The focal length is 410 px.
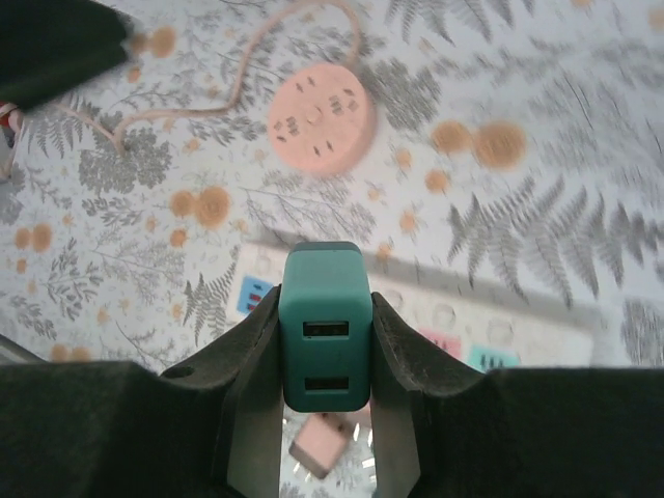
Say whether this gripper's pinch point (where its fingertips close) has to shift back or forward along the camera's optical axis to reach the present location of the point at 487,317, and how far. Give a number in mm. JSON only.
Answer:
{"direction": "forward", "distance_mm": 154}

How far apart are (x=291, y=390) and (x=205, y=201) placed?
36.0 centimetres

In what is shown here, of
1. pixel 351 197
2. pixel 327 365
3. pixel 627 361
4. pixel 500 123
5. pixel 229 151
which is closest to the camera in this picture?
pixel 327 365

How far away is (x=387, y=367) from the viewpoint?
8.1 cm

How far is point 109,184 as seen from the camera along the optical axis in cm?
50.5

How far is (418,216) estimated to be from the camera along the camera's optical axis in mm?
358

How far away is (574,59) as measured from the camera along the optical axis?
1.055ft

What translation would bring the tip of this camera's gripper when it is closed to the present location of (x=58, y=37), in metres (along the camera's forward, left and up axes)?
(0.027, 0.118, 0.111)

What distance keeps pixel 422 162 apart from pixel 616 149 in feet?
0.48

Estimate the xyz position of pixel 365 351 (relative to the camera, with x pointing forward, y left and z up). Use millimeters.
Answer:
(119, -9, -30)

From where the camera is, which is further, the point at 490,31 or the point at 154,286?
the point at 154,286

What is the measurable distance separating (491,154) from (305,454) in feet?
0.99

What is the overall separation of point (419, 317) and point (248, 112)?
0.28 metres

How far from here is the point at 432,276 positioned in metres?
0.35

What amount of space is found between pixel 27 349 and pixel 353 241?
1.574ft

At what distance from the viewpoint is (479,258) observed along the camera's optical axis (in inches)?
13.26

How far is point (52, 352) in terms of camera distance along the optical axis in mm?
523

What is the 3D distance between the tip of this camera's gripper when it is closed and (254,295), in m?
0.24

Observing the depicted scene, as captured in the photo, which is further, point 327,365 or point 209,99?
point 209,99

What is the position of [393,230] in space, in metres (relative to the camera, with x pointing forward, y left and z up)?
(0.366, -0.053, 0.015)

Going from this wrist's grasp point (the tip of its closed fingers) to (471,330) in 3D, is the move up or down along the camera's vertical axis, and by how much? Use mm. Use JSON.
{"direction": "down", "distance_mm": 43}

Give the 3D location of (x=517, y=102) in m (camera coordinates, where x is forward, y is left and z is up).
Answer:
(0.335, -0.151, 0.120)

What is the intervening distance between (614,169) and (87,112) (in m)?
0.59

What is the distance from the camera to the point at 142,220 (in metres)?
0.48

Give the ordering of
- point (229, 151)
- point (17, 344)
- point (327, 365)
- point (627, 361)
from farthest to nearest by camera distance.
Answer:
point (17, 344) > point (229, 151) > point (627, 361) > point (327, 365)

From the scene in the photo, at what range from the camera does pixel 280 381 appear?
97mm

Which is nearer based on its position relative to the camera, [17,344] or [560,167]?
[560,167]
